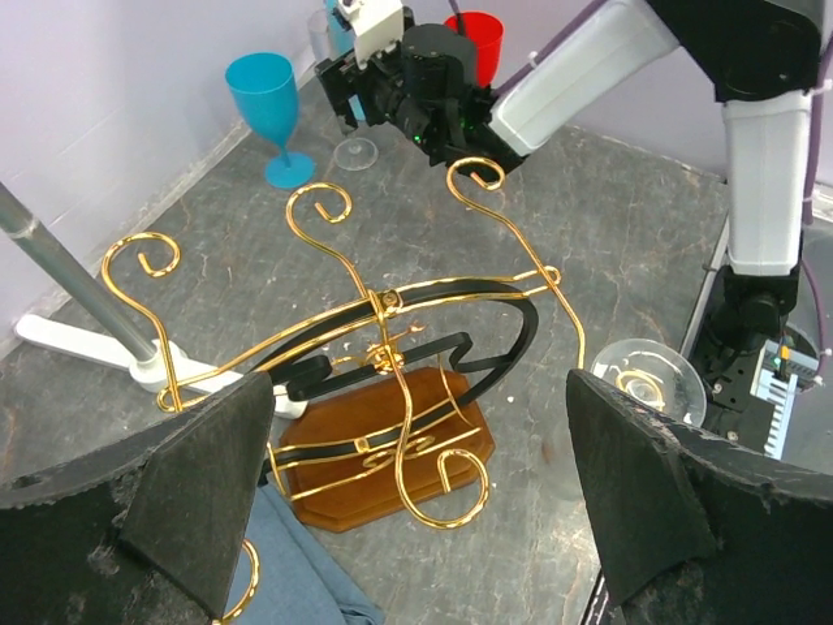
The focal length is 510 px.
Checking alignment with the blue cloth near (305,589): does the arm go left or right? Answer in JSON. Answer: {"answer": "left"}
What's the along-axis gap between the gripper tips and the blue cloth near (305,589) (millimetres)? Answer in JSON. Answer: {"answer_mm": 17}
